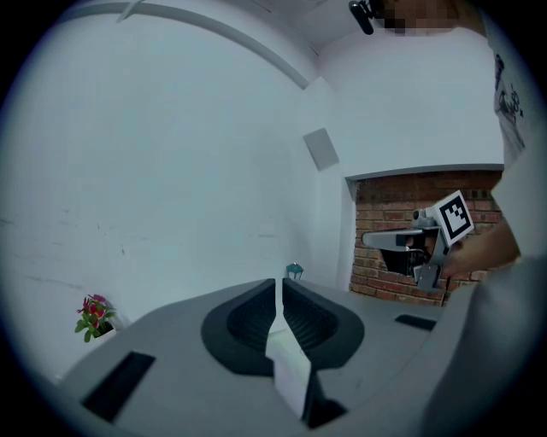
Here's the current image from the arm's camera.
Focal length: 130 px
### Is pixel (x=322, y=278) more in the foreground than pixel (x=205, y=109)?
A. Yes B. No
B. No

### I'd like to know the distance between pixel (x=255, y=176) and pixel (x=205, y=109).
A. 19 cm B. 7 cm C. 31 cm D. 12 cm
C. 31 cm

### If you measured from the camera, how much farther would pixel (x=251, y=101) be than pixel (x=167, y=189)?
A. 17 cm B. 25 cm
A. 17 cm

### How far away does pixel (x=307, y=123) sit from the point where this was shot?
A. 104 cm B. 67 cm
B. 67 cm

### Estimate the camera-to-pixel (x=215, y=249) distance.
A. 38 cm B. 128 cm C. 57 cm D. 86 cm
A. 38 cm

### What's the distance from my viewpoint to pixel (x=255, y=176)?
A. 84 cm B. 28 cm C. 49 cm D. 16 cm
C. 49 cm

